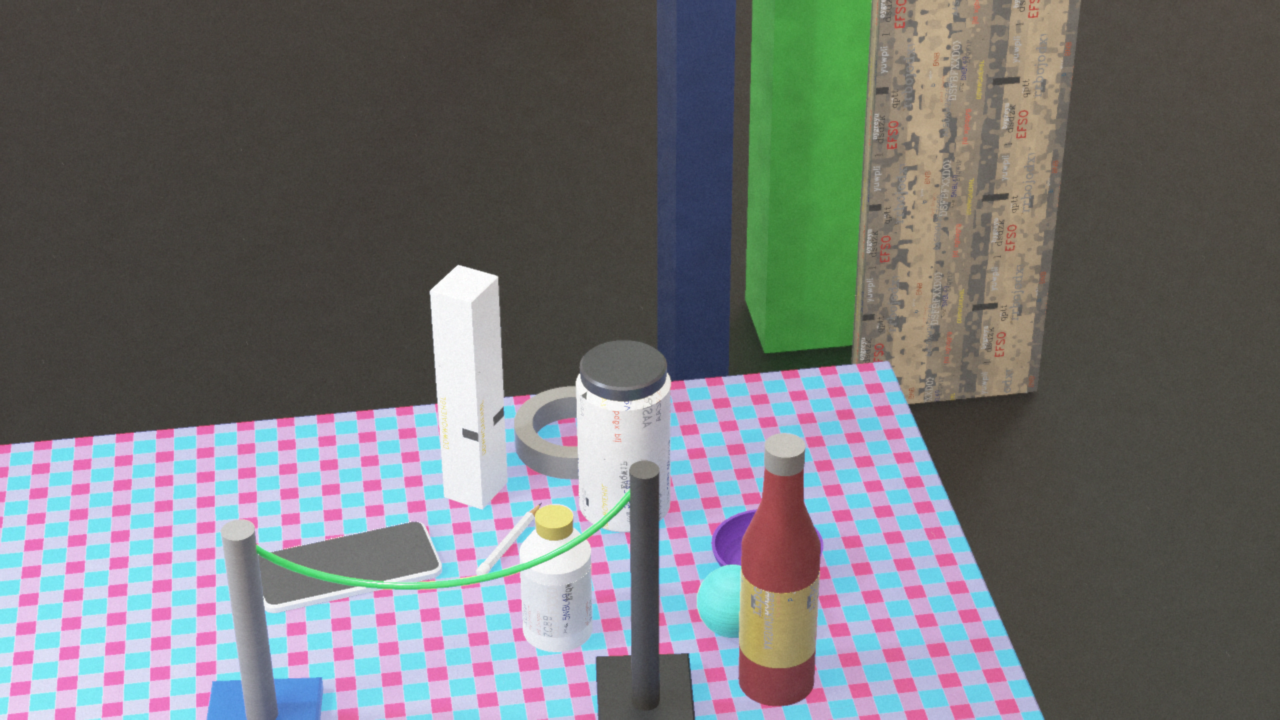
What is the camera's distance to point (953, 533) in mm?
1976

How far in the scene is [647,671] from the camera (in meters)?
1.754

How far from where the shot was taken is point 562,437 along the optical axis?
2093 millimetres

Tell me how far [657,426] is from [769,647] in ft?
0.792

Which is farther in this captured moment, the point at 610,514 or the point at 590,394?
the point at 590,394

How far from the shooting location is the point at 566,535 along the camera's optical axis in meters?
1.809

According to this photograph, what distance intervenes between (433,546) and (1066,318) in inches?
79.70

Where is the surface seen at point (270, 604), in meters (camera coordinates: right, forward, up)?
(-0.302, 1.892, -0.200)

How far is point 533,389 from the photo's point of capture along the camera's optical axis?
361.3 centimetres

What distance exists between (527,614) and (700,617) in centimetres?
13.9

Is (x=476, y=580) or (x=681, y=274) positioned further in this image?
(x=681, y=274)

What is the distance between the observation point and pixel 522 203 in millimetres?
4081

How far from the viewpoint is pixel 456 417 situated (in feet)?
6.437

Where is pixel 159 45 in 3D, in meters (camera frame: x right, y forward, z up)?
(-0.954, 4.594, 0.624)

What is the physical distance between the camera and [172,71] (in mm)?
4502

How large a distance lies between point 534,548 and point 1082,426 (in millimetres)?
1869
